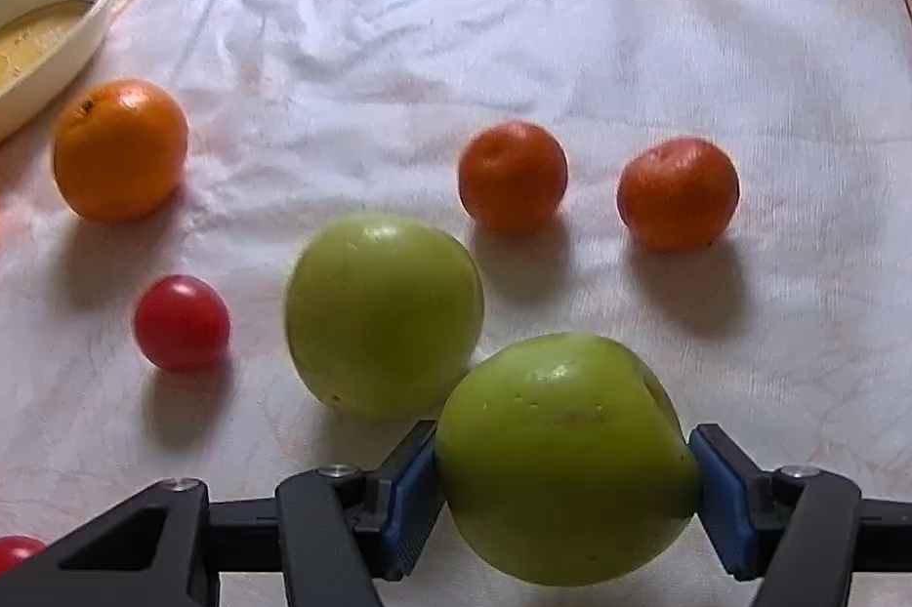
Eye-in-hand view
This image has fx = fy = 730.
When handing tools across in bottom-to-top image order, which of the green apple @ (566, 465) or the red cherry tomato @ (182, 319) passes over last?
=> The red cherry tomato
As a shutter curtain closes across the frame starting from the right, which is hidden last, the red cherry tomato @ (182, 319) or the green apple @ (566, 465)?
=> The red cherry tomato
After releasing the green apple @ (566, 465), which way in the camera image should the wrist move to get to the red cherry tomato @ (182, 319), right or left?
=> Left
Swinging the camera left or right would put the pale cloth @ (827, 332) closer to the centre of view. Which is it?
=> Right
